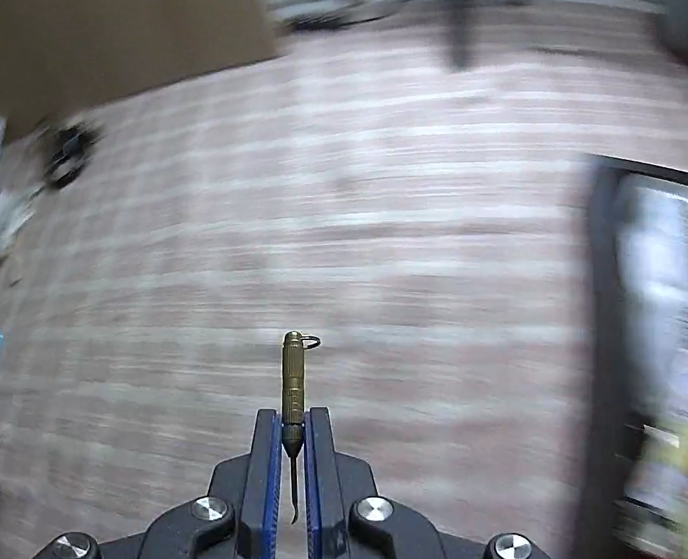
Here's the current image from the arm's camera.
1. The point at <617, 485> is how far from the camera?
135 millimeters
2. The point at <12, 252> is how far from the camera?
335 millimeters
3. The point at <366, 521> is how far from the camera?
72 millimeters
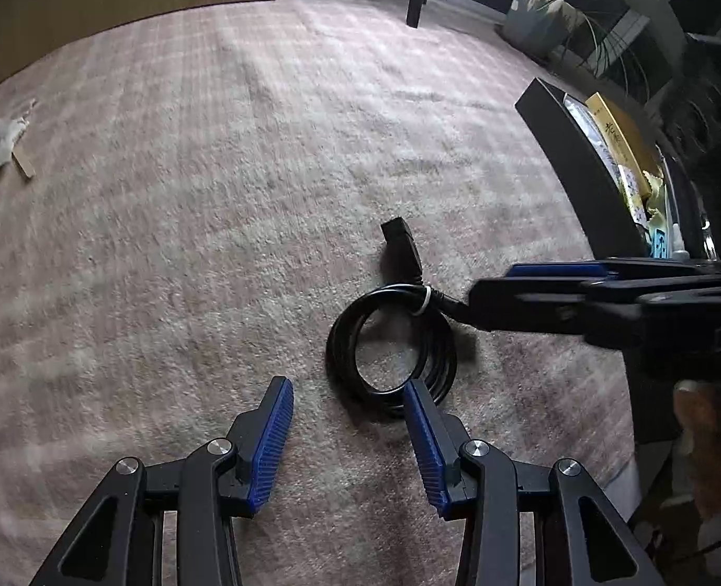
4. The container seen at <587, 173> is how far from the camera?
214 millimeters
5. The point at <150, 376> is how far from the camera?
108 millimeters
6. The rug seen at <189, 257> is how far from the camera?
131 millimeters
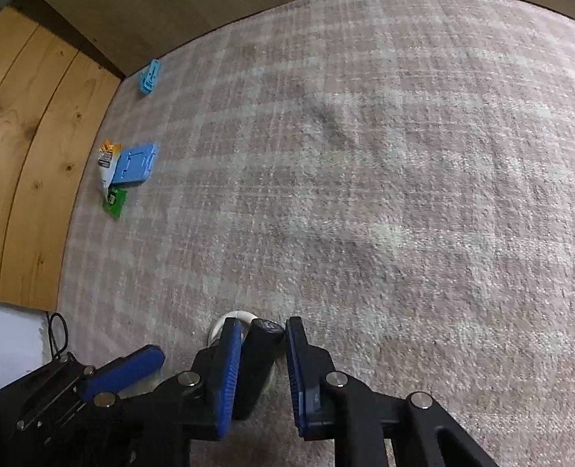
7. The point at <466, 378> is how far from the camera?
89 millimeters
8. The point at <227, 136> is how far from the camera?
181 millimeters
9. The black cylinder seen at <258, 365> is how far from the camera?
112 millimeters
